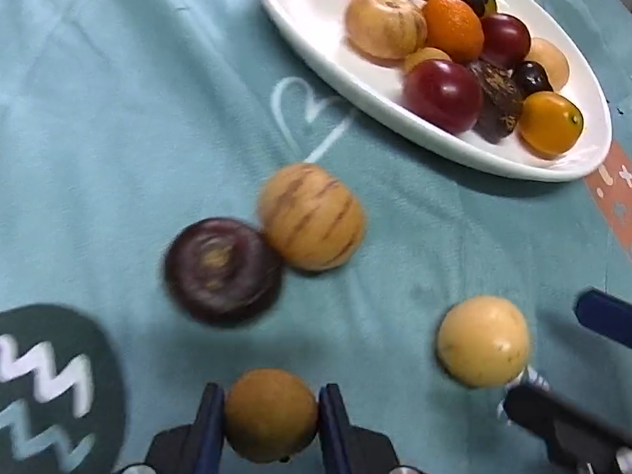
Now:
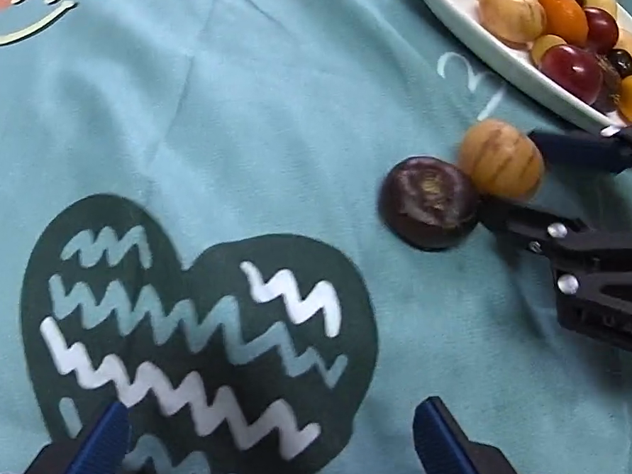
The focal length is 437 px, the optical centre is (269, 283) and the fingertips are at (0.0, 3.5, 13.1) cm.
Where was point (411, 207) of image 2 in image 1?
[188, 280]
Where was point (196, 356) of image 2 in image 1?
out of view
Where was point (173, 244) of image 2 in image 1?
out of view
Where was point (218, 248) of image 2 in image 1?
out of view
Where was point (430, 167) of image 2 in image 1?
[224, 230]
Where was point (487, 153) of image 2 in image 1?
[282, 210]
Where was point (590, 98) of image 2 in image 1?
[465, 124]
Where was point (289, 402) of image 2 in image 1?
out of view
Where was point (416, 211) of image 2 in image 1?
[194, 284]
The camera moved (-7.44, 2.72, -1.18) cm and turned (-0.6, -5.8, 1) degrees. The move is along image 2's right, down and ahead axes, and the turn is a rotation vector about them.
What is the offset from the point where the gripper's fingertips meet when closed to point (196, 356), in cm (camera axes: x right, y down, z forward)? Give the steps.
Match in image 1: out of view, so can't triangulate
Depth ≈ 14.4 cm
Right of the camera = (x - centre x) * depth / focal length = (196 - 269) * 14.4 / 437 = -2.4 cm
Down from the camera = (y - centre y) * depth / focal length = (356 - 283) * 14.4 / 437 = 2.4 cm
Offset = (right, down, depth) - fingertips = (-2.4, 2.4, 14.4) - (0.0, 3.5, 13.1) = (-2.4, -1.1, 1.3) cm
Is that point where the fingertips would close? no
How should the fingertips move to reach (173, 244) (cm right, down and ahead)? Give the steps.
Match in image 1: out of view, so can't triangulate
Depth ≈ 15.4 cm
Right of the camera = (x - centre x) * depth / focal length = (173 - 269) * 15.4 / 437 = -3.4 cm
Down from the camera = (y - centre y) * depth / focal length = (244 - 283) * 15.4 / 437 = -1.4 cm
Offset = (right, down, depth) - fingertips = (-3.4, -1.4, 15.4) - (0.0, 3.5, 13.1) = (-3.4, -4.9, 2.3) cm
Is that point where the fingertips would close? no
